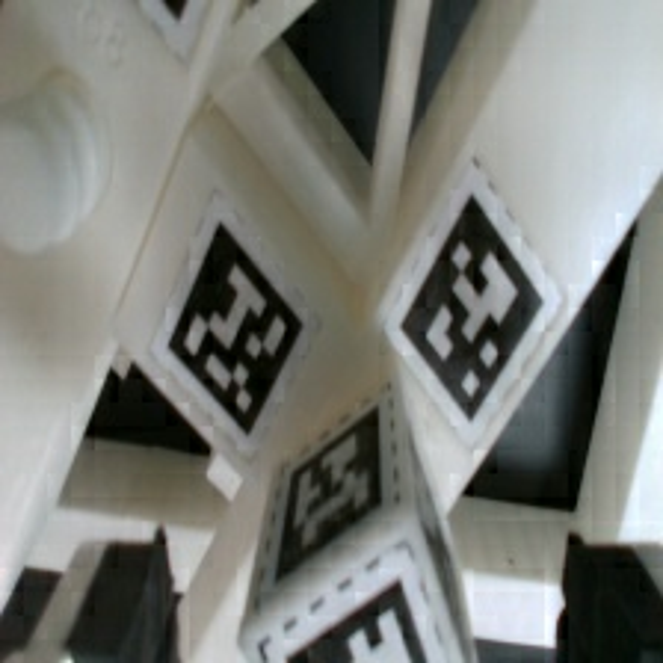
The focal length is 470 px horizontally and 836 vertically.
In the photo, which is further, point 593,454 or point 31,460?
point 593,454

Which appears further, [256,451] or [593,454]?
[593,454]

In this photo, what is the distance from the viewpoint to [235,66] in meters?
0.093

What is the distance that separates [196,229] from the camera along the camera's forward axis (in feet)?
0.305

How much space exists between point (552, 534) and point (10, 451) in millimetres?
208

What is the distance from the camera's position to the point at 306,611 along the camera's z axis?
2.94 inches

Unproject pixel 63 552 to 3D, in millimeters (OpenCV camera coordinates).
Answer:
(-111, 52, 192)

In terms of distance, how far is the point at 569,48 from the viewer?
83 millimetres

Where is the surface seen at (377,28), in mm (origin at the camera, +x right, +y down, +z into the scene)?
(15, -62, 173)

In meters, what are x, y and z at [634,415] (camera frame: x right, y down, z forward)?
(0.117, 0.020, 0.184)

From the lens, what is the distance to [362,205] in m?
0.098

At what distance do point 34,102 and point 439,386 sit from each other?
81mm

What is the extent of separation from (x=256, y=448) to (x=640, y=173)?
8.2 cm

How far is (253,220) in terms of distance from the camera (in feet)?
0.303

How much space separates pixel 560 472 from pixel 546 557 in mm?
25

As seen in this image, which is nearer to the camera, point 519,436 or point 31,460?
point 31,460

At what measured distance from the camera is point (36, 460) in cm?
10.5

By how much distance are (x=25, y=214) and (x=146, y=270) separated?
2.2 cm

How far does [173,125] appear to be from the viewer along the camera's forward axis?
8.8cm

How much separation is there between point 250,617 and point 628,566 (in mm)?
62

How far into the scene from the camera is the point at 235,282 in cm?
9.5
